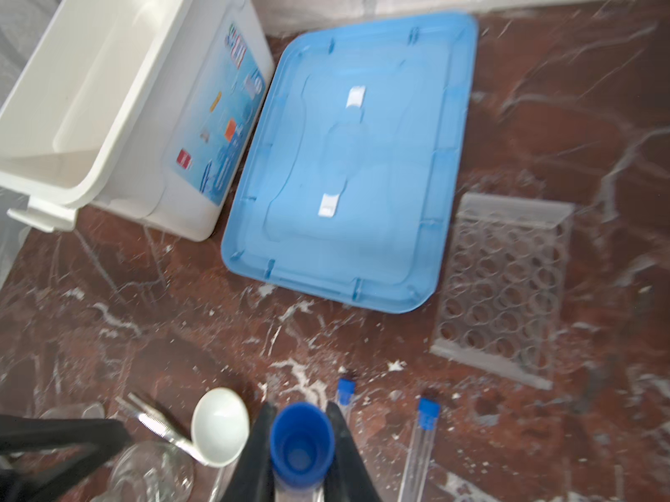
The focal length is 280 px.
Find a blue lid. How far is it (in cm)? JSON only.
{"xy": [338, 227], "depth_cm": 31.7}
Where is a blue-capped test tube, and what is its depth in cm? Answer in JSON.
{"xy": [419, 455], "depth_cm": 23.8}
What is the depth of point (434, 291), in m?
0.27
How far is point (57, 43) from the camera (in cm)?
35.0
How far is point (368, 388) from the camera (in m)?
0.27
